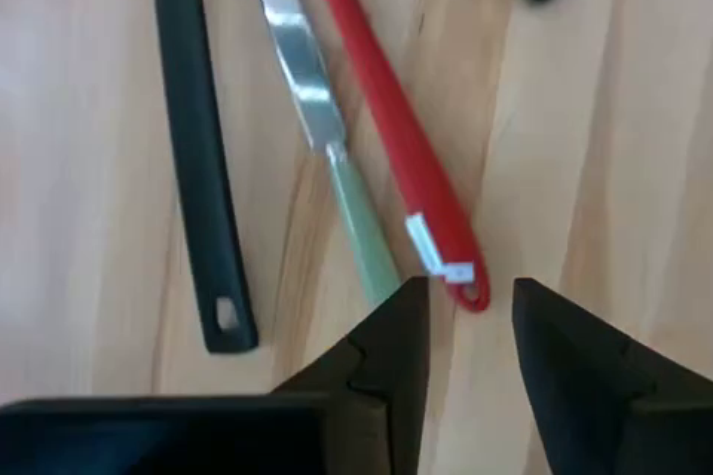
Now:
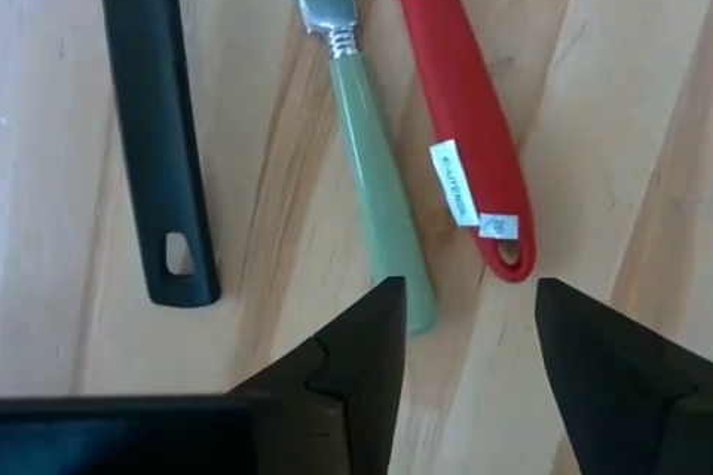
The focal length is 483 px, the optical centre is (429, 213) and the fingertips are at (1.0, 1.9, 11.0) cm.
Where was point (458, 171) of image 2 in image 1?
[427, 235]
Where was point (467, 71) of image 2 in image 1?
[425, 167]
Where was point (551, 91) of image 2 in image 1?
[490, 171]
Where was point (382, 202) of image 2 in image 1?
[374, 262]
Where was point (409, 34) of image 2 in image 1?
[383, 143]
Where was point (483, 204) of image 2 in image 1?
[447, 256]
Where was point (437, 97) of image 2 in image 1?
[407, 184]
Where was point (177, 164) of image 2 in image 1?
[223, 245]
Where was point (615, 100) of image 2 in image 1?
[537, 172]
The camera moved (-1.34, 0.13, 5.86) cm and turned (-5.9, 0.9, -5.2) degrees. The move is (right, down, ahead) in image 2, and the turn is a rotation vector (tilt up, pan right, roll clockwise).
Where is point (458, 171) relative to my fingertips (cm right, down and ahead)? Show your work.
Same point in image 1: (427, 235)
Lens distortion: small
Corrected for the turn = (427, 235) rotated by (5.9, -0.9, 5.2) degrees = (420, 185)
Parallax in x = 420 - 458 = -38 px
Pixels from centre = 420 - 429 = -9 px
Depth = (focal length * move right - pixels from centre * move ahead) / parallax = (483 * (-1.34) - (-9) * 5.86) / (-38) = (-647.22 - (-52.74)) / (-38) = -594.48 / (-38) = 15.6 cm
Right of the camera = (x - centre x) * depth / focal length = (458 - 429) * 15.6 / 483 = 0.9 cm
Down from the camera = (y - centre y) * depth / focal length = (171 - 213) * 15.6 / 483 = -1.4 cm
Offset = (right, down, depth) - fingertips = (0.9, -1.4, 15.6) - (1.0, 1.9, 11.0) = (-0.1, -3.3, 4.6) cm
If I closed now, would that point be between the fingertips? no
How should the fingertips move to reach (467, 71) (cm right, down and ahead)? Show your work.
Same point in image 1: (425, 167)
Lens distortion: small
Corrected for the turn = (425, 167) rotated by (5.9, -0.9, 5.2) degrees = (424, 116)
Parallax in y = 116 - 71 = 45 px
Pixels from centre = 116 - 213 = -97 px
Depth = (focal length * move down - pixels from centre * move ahead) / parallax = (483 * 0.13 - (-97) * 5.86) / 45 = (62.79 - (-568.42)) / 45 = 631.21 / 45 = 14.0 cm
Right of the camera = (x - centre x) * depth / focal length = (467 - 429) * 14.0 / 483 = 1.1 cm
Down from the camera = (y - centre y) * depth / focal length = (71 - 213) * 14.0 / 483 = -4.1 cm
Offset = (right, down, depth) - fingertips = (1.1, -4.1, 14.0) - (1.0, 1.9, 11.0) = (0.1, -6.0, 3.0) cm
If I closed now, would that point be between the fingertips? no
